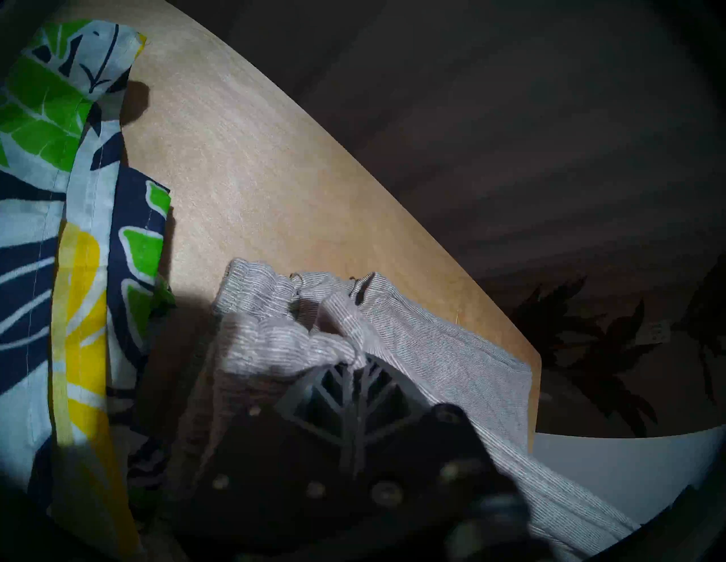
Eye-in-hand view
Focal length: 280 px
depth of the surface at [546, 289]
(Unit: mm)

1034 mm, roughly.

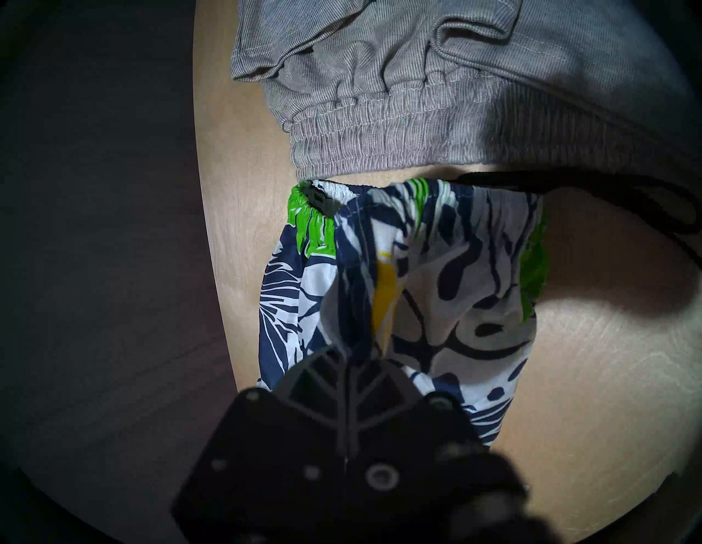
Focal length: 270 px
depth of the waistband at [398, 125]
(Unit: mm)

147 mm, roughly.

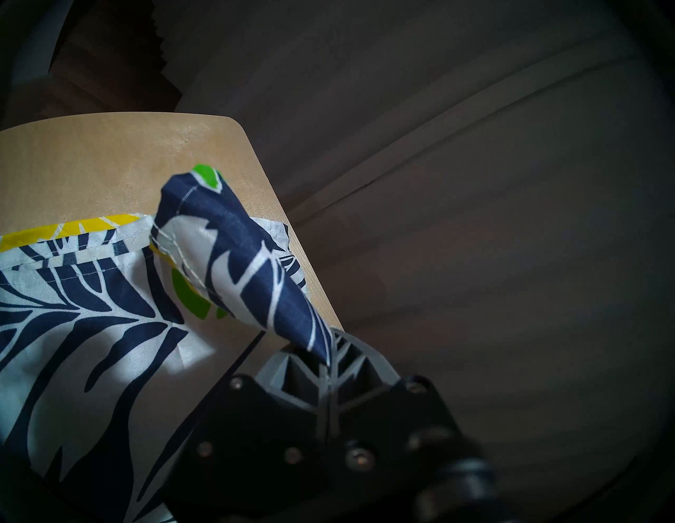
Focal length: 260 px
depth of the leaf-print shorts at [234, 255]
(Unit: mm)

87 mm, roughly.

